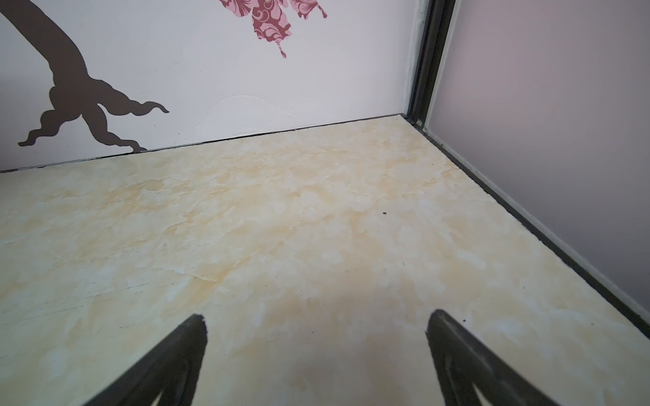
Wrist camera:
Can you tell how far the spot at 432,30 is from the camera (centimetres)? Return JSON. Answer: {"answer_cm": 40.0}
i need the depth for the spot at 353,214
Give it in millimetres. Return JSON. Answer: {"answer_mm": 271}
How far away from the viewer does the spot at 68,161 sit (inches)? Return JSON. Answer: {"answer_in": 16.2}
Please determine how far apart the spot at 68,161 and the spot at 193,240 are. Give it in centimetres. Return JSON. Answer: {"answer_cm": 39.1}
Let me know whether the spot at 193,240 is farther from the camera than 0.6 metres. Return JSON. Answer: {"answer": false}
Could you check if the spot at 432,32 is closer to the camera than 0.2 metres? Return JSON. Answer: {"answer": false}
